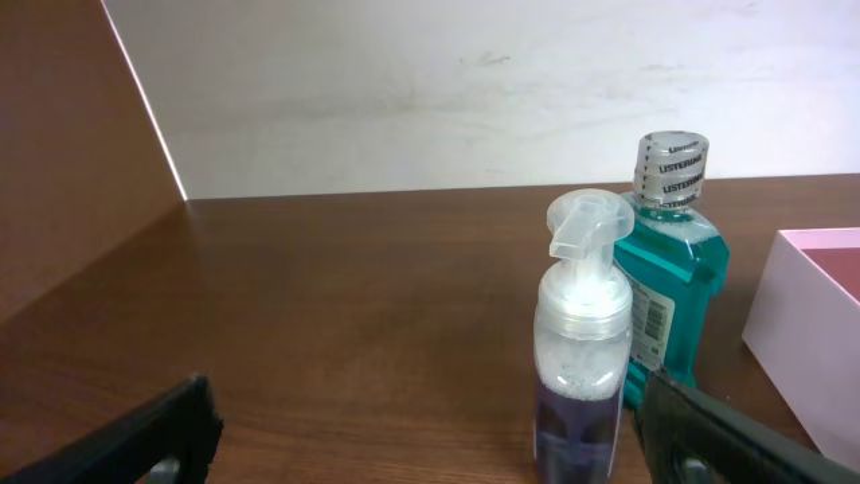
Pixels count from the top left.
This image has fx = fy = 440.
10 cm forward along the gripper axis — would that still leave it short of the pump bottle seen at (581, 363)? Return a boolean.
False
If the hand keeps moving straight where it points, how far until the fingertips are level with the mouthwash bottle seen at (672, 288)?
12.2 cm.
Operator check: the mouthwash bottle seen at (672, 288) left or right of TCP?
Right.
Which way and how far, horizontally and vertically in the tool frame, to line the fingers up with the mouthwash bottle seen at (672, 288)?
12.5 cm right, 4.8 cm down.
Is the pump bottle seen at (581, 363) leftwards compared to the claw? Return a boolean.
False
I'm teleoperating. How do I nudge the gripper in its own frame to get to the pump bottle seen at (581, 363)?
6.7 cm right, 6.2 cm down, 8.1 cm forward.
